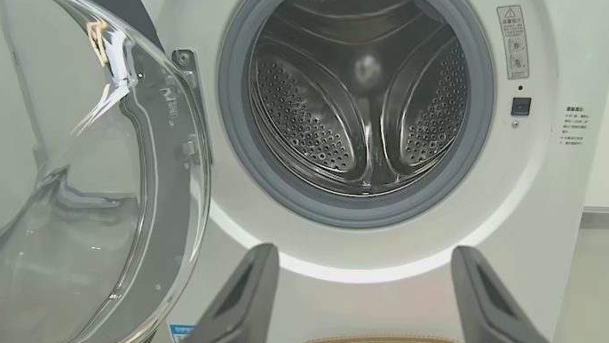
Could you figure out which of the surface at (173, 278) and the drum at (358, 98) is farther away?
the drum at (358, 98)

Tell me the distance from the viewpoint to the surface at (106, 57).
40.3 centimetres

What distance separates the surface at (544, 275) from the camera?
54.5 centimetres

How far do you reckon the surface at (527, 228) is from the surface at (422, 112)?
20.9 centimetres

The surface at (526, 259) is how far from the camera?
54.4 centimetres

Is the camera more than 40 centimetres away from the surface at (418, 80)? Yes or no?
yes

